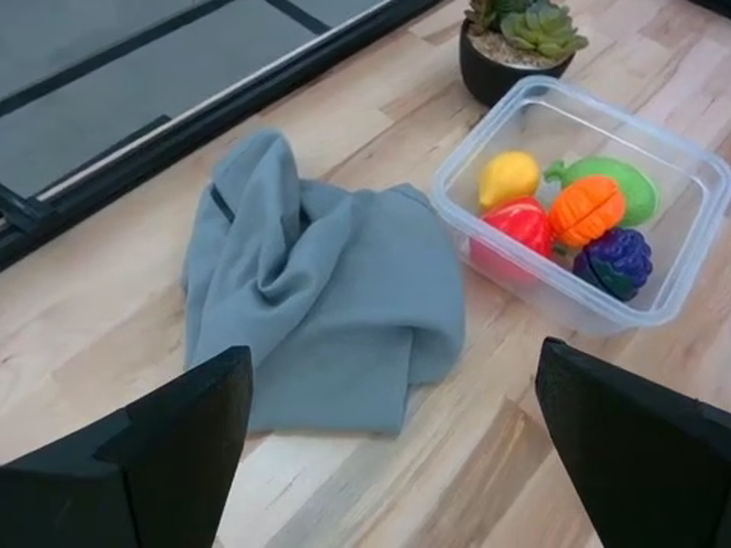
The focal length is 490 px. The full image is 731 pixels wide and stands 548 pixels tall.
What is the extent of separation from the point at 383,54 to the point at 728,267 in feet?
1.196

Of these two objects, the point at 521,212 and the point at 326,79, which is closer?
the point at 521,212

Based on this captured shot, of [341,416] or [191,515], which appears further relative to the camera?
[341,416]

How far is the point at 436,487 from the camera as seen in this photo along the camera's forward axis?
0.970 feet

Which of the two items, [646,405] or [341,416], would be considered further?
[341,416]

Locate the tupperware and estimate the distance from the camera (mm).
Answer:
(695,229), 344 mm

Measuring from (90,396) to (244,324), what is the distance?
124 millimetres

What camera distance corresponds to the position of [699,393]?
0.341 m

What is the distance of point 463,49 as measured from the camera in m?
0.449

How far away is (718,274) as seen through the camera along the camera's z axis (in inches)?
15.55

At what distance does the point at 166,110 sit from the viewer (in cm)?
159.7

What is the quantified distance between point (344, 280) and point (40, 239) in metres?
0.234

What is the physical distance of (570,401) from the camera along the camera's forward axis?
9.3 centimetres

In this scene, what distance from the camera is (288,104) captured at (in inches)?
18.03

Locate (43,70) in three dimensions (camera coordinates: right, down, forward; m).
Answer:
(-1.119, -0.706, 1.659)

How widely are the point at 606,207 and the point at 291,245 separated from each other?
0.214m

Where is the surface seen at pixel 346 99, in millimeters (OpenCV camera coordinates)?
(-19, -165, 468)

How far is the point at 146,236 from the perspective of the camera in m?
0.370
